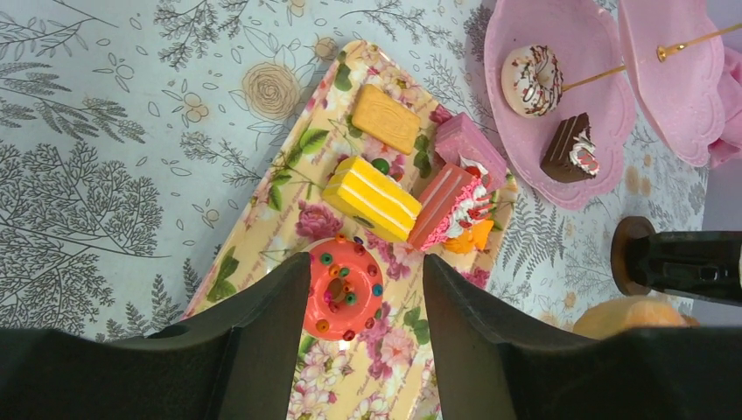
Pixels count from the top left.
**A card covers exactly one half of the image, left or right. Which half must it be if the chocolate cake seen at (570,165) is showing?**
left

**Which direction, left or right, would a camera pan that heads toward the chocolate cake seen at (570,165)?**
right

